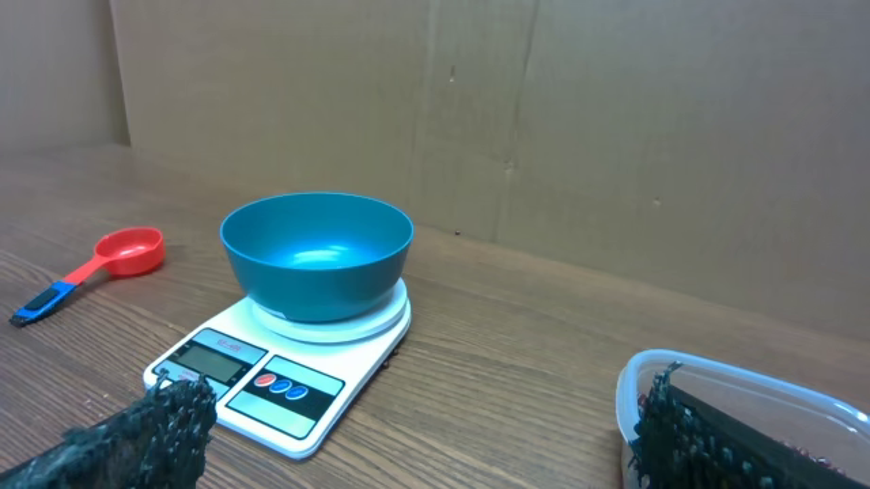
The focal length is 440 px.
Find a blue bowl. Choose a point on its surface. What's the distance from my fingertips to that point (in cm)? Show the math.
Where the fingertips would meet: at (430, 404), depth: about 9.5 cm
Blue bowl: at (317, 254), depth: about 45.8 cm
Forward = object depth - fingertip depth = 45.8 - 9.5 = 36.3 cm
Right of the fingertips: about -11.8 cm
Down from the fingertips: about -2.2 cm
Total distance = sqrt(forward^2 + right^2 + down^2) = sqrt(36.3^2 + (-11.8)^2 + (-2.2)^2) = 38.2 cm
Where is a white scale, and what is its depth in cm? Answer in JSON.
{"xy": [265, 381], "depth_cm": 32.9}
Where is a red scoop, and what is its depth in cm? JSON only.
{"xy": [94, 265], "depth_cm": 44.3}
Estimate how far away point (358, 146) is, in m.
0.697
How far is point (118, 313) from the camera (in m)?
0.415
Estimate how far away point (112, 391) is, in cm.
32.9
